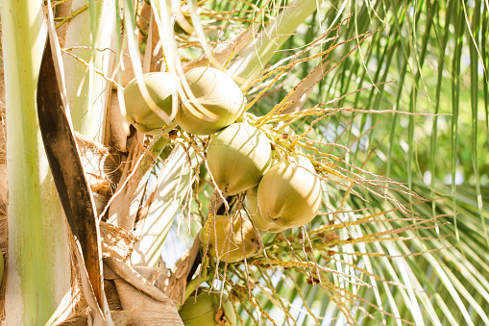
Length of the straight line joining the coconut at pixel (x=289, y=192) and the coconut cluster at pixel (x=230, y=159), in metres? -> 0.203 metres
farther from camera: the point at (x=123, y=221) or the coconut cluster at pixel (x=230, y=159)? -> the point at (x=123, y=221)
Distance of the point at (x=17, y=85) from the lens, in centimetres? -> 236.2 centimetres
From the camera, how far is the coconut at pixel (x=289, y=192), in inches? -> 89.1 inches
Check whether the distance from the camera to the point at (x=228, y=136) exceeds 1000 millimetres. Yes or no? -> yes
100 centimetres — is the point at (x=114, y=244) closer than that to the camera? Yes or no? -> no
